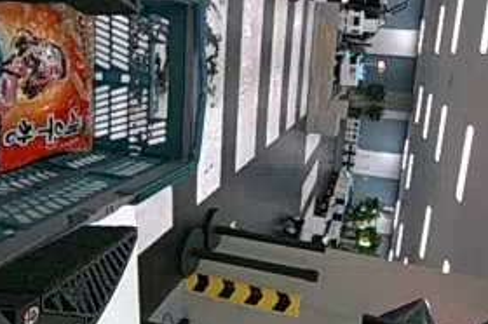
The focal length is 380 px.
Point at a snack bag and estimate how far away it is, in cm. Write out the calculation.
Location: (28, 40)
Endpoints: (26, 4), (29, 161)
Apparent span = √((29 − 26)² + (161 − 4)²) = 157 px
Actual span ≈ 14.8 cm
Depth = focal length × actual span ÷ apparent span = 380 × 14.8 ÷ 157 = 35.8 cm
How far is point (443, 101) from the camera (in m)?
8.35
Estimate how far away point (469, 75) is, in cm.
639.9
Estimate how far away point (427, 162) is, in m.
9.25
